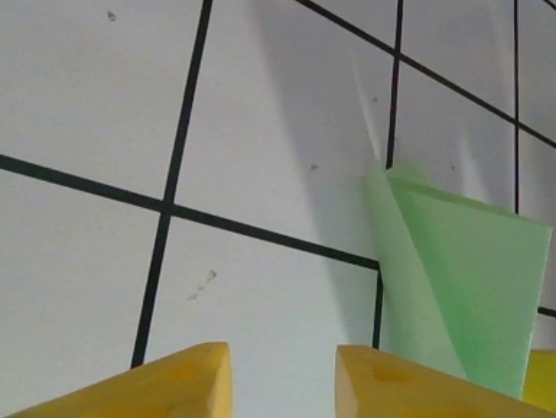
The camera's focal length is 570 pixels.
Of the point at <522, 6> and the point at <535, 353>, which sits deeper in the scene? The point at <522, 6>.
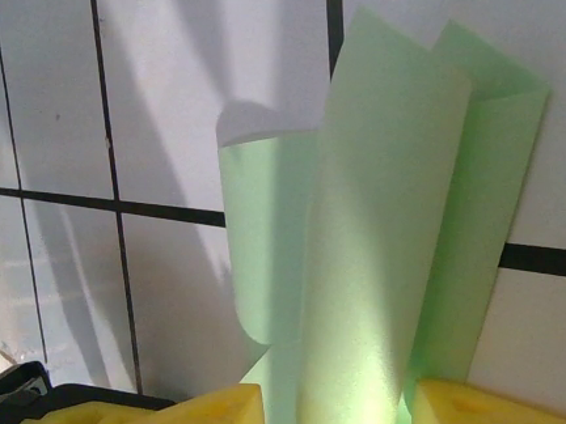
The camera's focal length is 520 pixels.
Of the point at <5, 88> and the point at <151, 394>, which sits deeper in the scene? The point at <5, 88>.
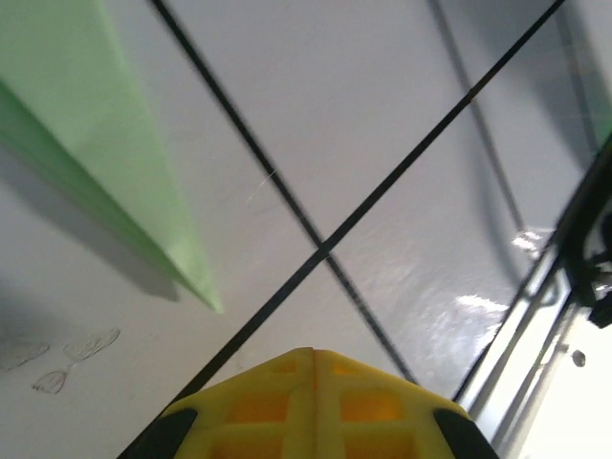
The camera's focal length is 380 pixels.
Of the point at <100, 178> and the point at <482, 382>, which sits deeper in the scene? The point at <482, 382>.
